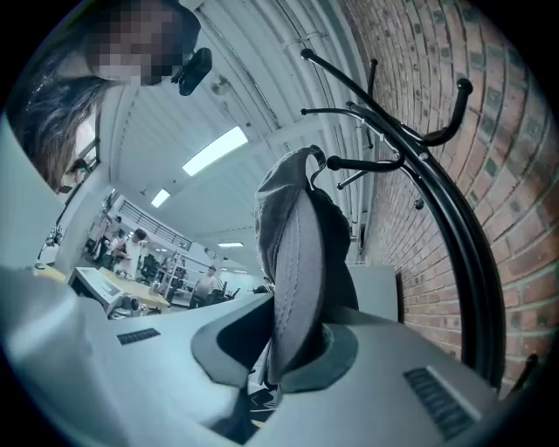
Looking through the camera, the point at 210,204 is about 300 centimeters away.
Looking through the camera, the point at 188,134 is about 157 centimeters away.
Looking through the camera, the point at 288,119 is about 138 centimeters away.
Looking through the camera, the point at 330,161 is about 17 centimeters away.
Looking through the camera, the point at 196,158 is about 152 centimeters away.
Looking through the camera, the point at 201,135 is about 161 centimeters away.
